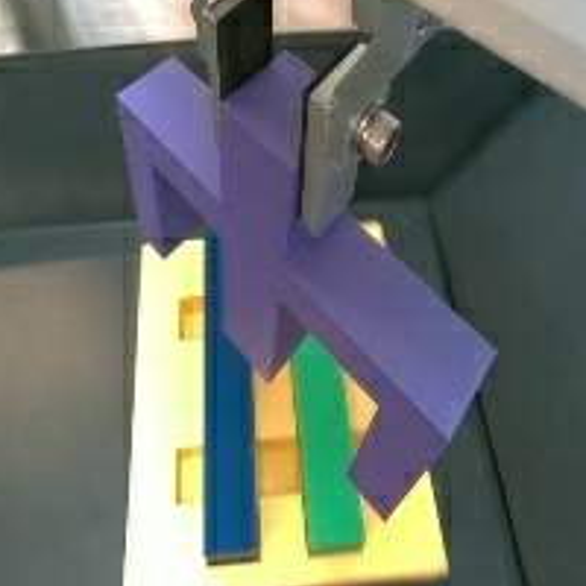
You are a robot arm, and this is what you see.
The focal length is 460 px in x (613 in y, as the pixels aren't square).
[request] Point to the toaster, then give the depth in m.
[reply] Not in the image
[request] Where in the image do you see the board, and how far from the camera (in m)?
[reply] 159,443, 0.36 m
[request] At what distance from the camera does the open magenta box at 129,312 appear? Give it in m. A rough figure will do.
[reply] Not in this picture
